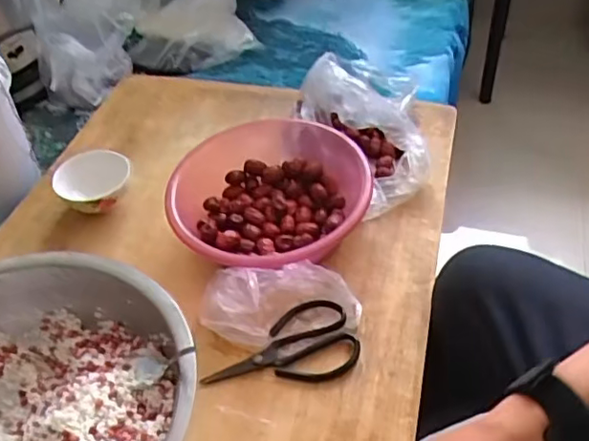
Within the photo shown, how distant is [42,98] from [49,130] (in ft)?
0.228

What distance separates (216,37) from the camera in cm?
109.1

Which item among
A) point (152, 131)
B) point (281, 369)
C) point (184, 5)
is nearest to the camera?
point (281, 369)

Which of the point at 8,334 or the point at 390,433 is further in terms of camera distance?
the point at 8,334

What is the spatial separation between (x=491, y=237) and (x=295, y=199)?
1931mm

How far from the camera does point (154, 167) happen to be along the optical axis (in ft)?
2.761

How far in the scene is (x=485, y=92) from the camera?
1668mm

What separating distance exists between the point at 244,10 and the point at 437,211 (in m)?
0.635

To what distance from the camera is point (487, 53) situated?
1.591m

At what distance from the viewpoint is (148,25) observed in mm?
1112

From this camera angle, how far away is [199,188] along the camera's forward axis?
743mm

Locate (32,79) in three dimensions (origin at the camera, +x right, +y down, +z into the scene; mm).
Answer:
(-418, -225, 962)

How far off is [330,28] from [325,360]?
0.736 meters

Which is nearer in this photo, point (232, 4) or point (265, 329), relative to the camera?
point (265, 329)

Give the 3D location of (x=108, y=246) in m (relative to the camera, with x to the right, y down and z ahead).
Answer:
(-0.230, 0.032, 0.747)

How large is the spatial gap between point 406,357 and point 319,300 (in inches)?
4.29

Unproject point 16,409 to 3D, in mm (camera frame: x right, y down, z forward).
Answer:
(-269, 183, 585)

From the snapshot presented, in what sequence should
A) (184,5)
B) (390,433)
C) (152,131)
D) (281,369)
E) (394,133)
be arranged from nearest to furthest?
1. (390,433)
2. (281,369)
3. (394,133)
4. (152,131)
5. (184,5)

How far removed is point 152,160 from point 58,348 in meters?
0.316

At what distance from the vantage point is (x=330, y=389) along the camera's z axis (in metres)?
0.584

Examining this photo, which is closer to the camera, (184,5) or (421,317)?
(421,317)

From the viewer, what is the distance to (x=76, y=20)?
0.989 m

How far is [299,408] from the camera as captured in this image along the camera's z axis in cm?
57.3
